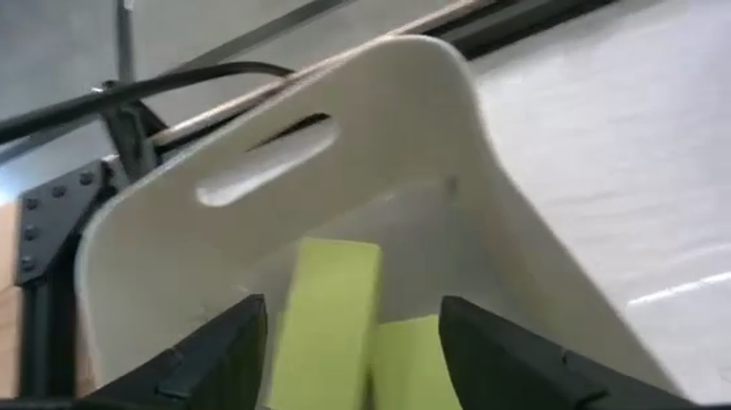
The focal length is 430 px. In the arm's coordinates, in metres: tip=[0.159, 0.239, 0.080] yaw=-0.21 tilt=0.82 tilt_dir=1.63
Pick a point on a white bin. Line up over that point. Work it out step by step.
White bin: at (398, 183)
Going straight down, the gripper lands at: (376, 339)
Offset right in the image ≈ 0.010 m
Offset up in the image ≈ 0.077 m
Image right, in the arm's axes = (cos(yaw), sin(yaw)) = (cos(-0.21), sin(-0.21)) = (0.978, -0.208)
Image up, in the arm's axes = (-sin(yaw), cos(yaw)) = (0.208, 0.978)
Move = offset right · image right + offset up · image up = 0.010 · (0.978, -0.208) + 0.077 · (0.208, 0.978) = (0.026, 0.073) m
Goal = tip + move = (0.159, 0.239) + (0.026, 0.073) = (0.185, 0.312) m
Distance to move = √(0.026² + 0.073²) = 0.077 m
Lined up already (within 0.02 m)? 0.077 ≥ 0.02, so no
